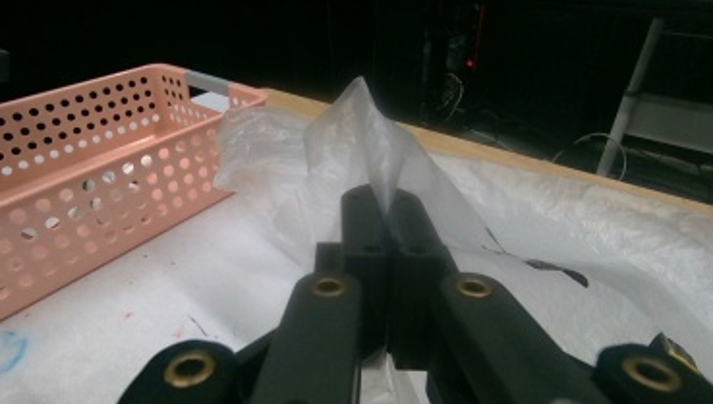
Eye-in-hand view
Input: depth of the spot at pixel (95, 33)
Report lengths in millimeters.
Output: Estimated at 1005 mm.
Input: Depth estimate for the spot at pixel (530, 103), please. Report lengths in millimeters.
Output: 1721 mm from the camera.
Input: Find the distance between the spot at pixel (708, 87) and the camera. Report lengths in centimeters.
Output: 127.0 cm from the camera.
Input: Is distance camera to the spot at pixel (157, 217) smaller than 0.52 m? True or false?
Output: True.
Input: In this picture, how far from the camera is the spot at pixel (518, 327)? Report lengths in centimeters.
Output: Close to 6.1 cm.
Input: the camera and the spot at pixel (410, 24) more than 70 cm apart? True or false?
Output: True.
